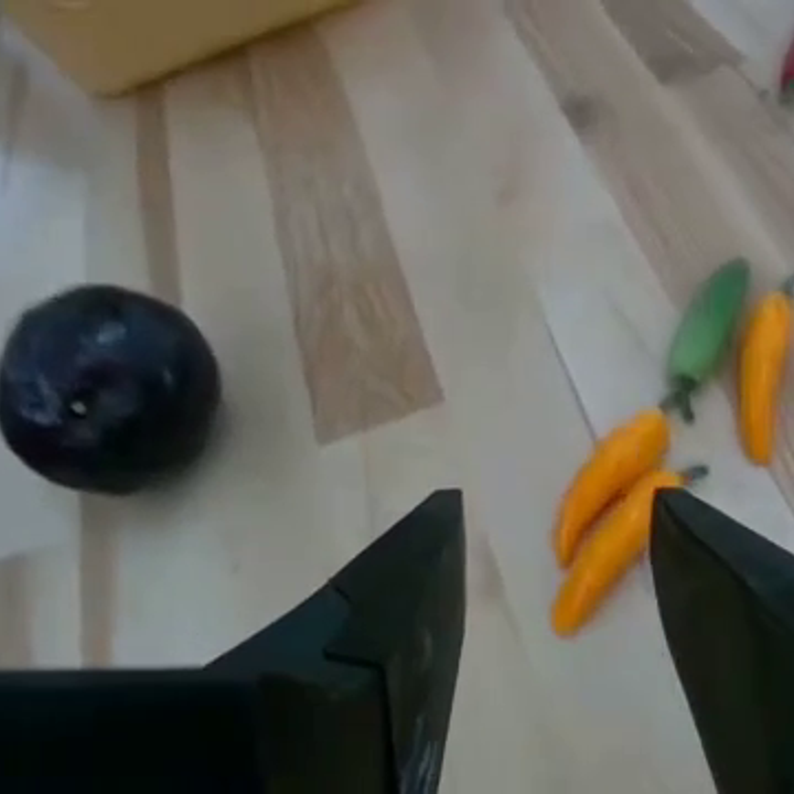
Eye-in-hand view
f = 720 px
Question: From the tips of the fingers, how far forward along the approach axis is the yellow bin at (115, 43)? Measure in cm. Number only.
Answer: 28.6

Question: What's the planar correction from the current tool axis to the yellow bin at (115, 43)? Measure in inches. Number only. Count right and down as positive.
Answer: (-7.5, -3.8)

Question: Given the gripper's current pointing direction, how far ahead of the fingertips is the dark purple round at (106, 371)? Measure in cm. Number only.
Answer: 10.6

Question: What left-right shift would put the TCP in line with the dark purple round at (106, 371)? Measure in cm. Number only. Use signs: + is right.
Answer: -12.5

